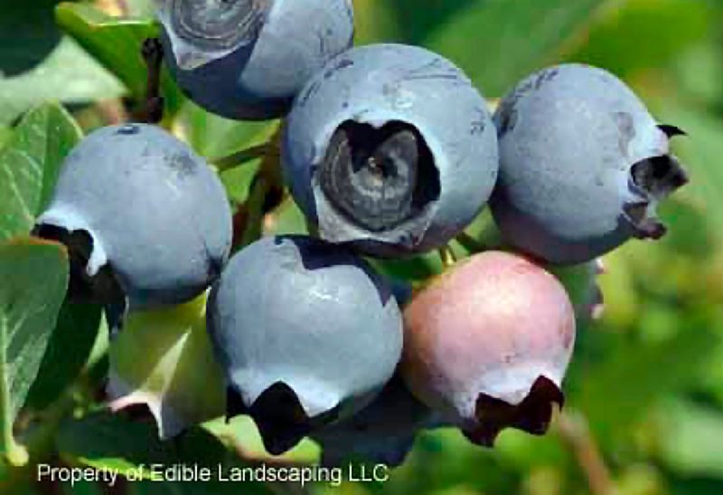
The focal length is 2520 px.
point <494, 264> distance from viewpoint (inches) ... 8
camera depth of the blueberry at pixel <301, 336> (inches) ... 7
the pink unripe berry at pixel <490, 344> depth (from camera) (inches) ... 8
the blueberry calyx at pixel <379, 174> distance from lens (inches) ... 7
viewer distance to point <364, 379> (inches) ... 8
